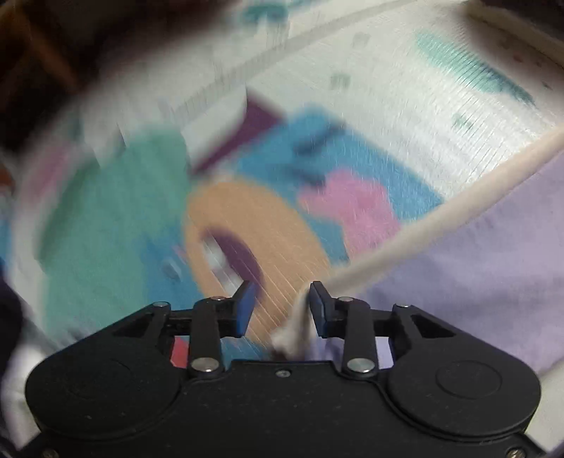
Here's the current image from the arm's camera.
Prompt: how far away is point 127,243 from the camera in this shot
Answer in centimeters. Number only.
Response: 25.4

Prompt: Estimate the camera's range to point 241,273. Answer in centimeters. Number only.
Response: 21.3

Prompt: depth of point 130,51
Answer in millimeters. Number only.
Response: 479

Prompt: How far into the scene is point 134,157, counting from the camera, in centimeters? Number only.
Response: 31.1

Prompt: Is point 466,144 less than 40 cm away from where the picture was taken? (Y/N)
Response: Y.

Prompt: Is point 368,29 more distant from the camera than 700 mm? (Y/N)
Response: N.

